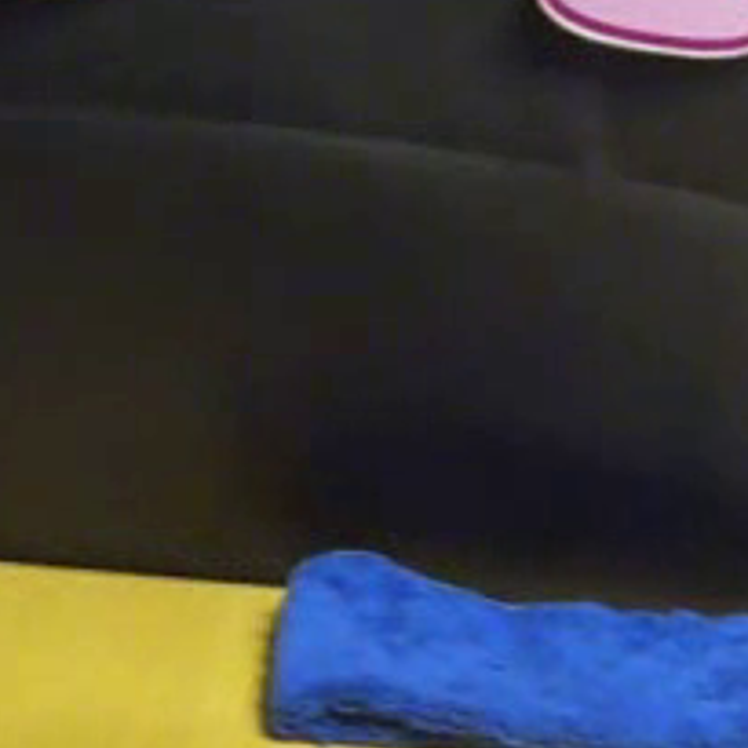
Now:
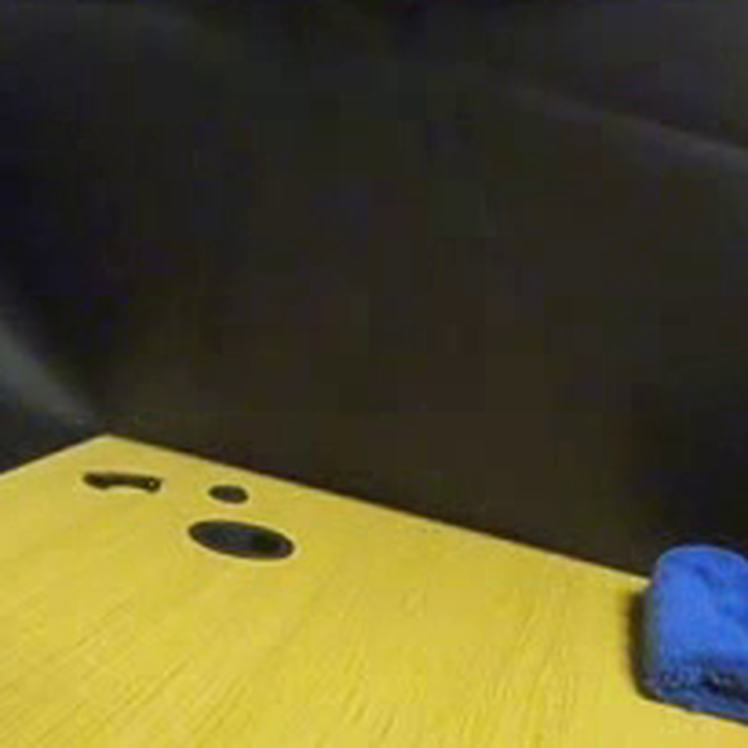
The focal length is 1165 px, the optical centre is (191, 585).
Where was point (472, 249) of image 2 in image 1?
[24, 285]
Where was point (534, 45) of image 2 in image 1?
[51, 57]
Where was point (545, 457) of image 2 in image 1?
[151, 486]
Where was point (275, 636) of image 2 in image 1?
out of view
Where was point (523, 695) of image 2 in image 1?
out of view
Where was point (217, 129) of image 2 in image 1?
out of view
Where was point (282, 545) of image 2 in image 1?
out of view
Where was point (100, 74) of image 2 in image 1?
out of view
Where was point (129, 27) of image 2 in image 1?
out of view
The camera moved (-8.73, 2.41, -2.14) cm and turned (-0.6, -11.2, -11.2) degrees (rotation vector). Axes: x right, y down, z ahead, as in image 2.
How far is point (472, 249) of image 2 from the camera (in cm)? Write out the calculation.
In image 1: (24, 285)
Lens distortion: too large to triangulate
Depth ≈ 58.1 cm
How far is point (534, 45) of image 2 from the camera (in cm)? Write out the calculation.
In image 1: (51, 57)
Lens distortion: too large to triangulate
Depth ≈ 50.9 cm
